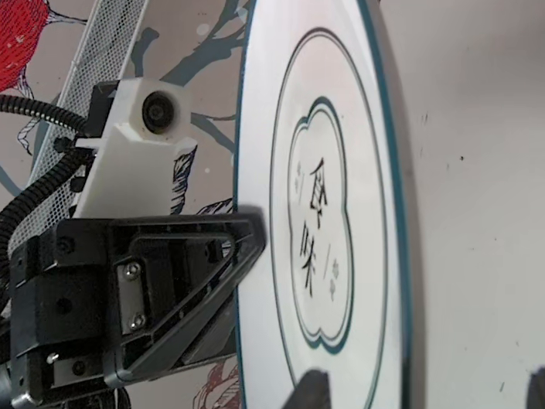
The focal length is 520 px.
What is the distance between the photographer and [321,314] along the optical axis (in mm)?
181

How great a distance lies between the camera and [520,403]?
14.10 inches

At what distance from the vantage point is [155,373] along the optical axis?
26.6cm

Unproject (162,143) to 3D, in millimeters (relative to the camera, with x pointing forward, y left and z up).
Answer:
(303, 54, 32)

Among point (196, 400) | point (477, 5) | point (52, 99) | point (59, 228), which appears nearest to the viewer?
point (59, 228)

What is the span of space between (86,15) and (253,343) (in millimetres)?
640

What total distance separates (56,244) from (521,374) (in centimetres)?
29.6

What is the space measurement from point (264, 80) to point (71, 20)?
627 millimetres

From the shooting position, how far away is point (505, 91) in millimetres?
427

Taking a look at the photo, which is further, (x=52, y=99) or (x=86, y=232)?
(x=52, y=99)

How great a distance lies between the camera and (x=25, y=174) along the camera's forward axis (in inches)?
30.83

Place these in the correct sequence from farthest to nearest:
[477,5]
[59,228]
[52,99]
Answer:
[52,99] → [477,5] → [59,228]

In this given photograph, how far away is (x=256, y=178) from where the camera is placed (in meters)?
0.250

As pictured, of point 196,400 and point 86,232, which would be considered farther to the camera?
point 196,400

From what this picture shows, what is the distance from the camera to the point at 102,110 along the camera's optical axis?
12.02 inches

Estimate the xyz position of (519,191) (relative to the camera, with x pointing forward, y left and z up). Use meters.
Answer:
(0.391, -0.196, 0.006)

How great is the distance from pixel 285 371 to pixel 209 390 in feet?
2.216

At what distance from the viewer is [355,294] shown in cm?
15.1

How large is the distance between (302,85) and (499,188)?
29.4 cm

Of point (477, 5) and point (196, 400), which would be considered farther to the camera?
point (196, 400)

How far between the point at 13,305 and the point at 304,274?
0.452 feet

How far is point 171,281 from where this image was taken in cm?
27.0

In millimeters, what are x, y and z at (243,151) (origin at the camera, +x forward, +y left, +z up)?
(266, 11, 25)
